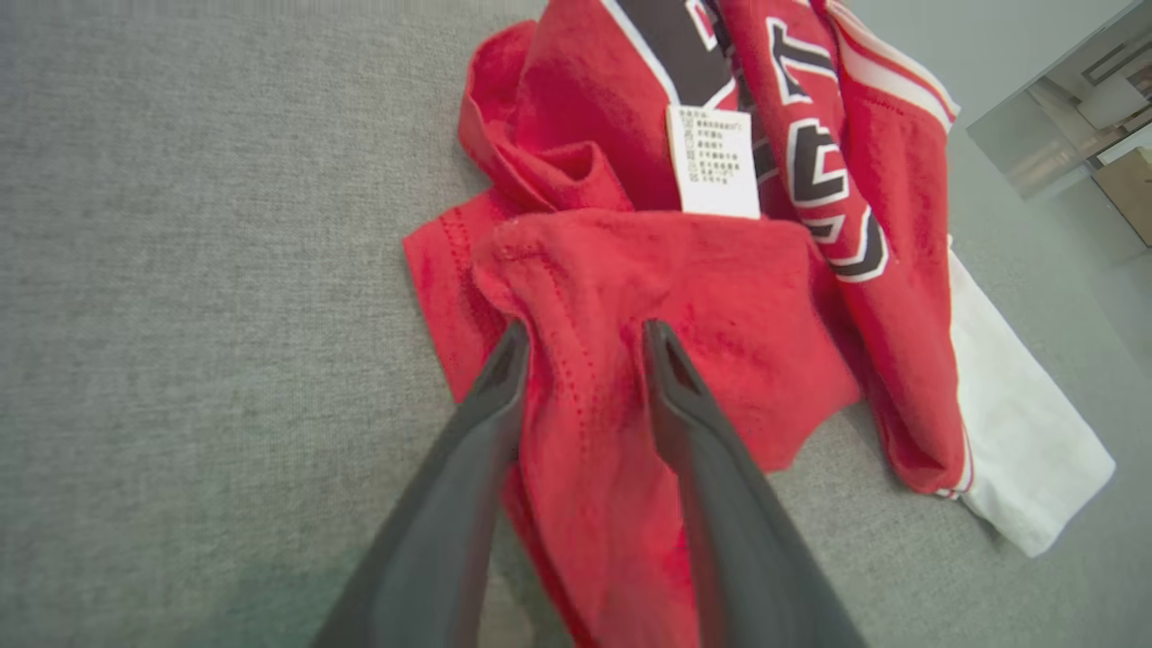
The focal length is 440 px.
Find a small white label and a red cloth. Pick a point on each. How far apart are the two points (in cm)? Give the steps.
Small white label: at (709, 133), depth ≈ 12.2 cm
Red cloth: at (570, 253), depth ≈ 10.5 cm
Offset across the image ≈ 5.2 cm
Depth offset = 12.2 - 10.5 = 1.7 cm
Straight-line distance = √(offset across the image² + depth offset²) = √(5.2² + 1.7²) = 5.5 cm
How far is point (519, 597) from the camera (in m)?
0.10
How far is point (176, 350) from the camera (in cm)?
8.8
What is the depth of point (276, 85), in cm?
12.4
